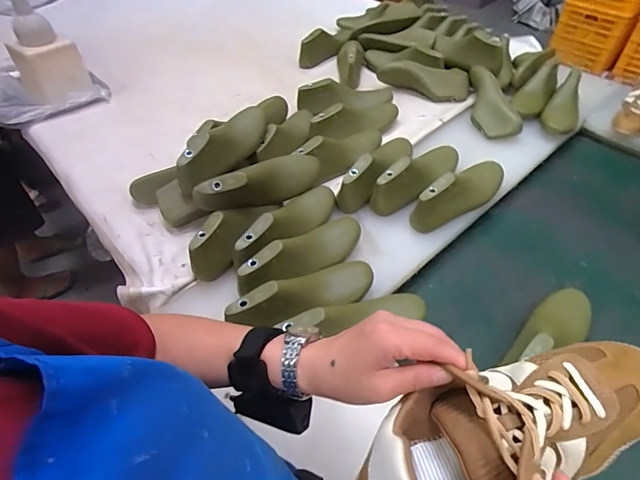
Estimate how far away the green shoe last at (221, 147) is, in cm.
77.7
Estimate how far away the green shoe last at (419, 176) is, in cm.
82.2
